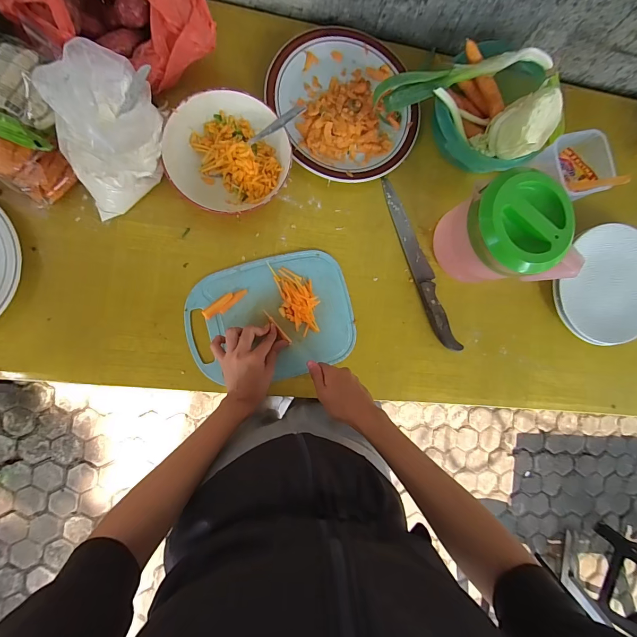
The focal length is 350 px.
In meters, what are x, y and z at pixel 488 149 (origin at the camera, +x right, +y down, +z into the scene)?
(0.279, -0.276, 0.566)

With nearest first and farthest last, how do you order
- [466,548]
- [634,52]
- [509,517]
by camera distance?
[466,548] → [634,52] → [509,517]

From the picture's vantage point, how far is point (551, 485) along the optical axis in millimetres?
1576

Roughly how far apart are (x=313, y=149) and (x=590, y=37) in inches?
19.77

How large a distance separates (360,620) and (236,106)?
581 mm

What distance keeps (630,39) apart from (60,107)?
0.84 meters

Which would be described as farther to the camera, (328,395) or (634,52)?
(634,52)

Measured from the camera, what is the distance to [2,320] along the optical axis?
46.8cm

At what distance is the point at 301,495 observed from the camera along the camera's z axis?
0.34 meters

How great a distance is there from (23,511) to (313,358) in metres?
1.34

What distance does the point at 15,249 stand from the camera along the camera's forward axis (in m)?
0.47

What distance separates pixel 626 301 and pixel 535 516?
54.41 inches

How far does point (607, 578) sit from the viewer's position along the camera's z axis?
63.47 inches

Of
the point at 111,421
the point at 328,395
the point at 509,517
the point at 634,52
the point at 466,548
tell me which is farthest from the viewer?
the point at 509,517

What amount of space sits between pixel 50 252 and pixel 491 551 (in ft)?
2.12

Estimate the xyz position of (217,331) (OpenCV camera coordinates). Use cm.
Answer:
(-15.1, 2.0, 51.9)

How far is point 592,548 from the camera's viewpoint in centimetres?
162.9

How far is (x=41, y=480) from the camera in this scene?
1.20 meters

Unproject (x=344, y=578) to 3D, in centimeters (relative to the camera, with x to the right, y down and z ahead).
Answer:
(1.5, 14.4, 19.1)

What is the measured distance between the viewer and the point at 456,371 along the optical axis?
0.58 metres

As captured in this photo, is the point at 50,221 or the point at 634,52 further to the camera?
the point at 634,52

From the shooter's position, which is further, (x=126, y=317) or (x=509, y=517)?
(x=509, y=517)

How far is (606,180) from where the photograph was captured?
0.53 metres
